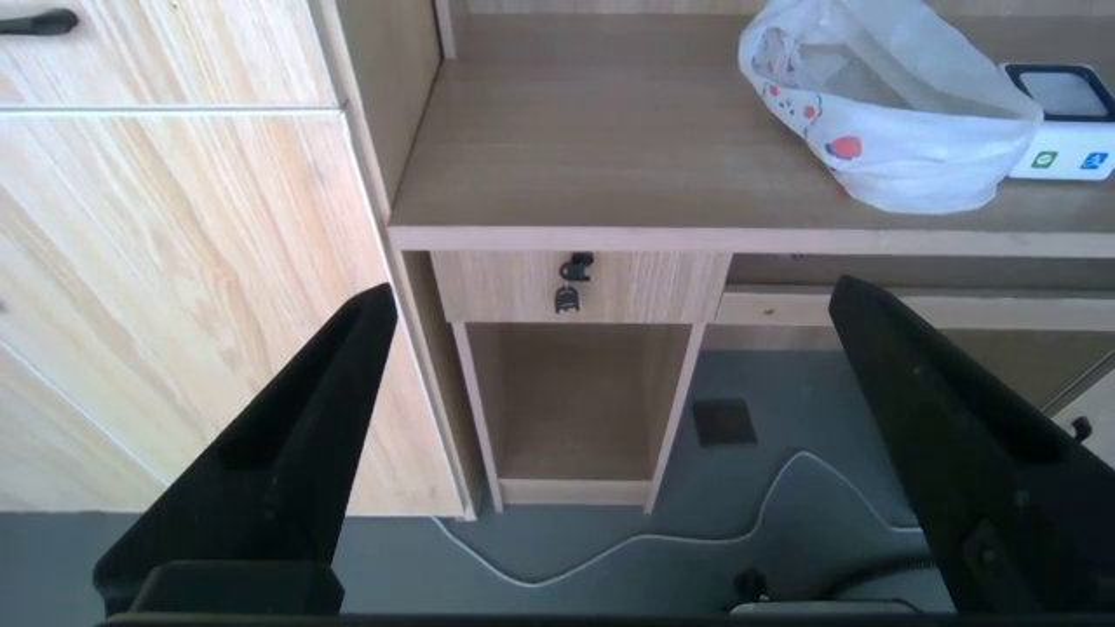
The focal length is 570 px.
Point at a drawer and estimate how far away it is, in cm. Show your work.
Location: (648, 286)
Endpoints: (439, 286), (723, 286)
Apparent size = 723 - 439 = 284 px
Physical size: about 29.3 cm
Depth = focal length * physical size / apparent size = 570 * 29.3 / 284 = 58.8 cm
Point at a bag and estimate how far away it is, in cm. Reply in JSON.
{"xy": [880, 119], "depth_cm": 48.7}
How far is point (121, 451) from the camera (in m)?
0.883
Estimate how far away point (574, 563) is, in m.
1.035
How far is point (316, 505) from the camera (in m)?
0.094
